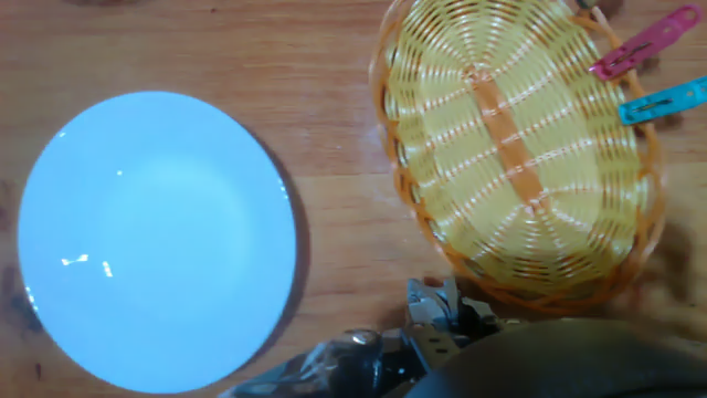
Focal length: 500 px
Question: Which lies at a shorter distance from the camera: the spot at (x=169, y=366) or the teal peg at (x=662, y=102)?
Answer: I'd say the teal peg at (x=662, y=102).

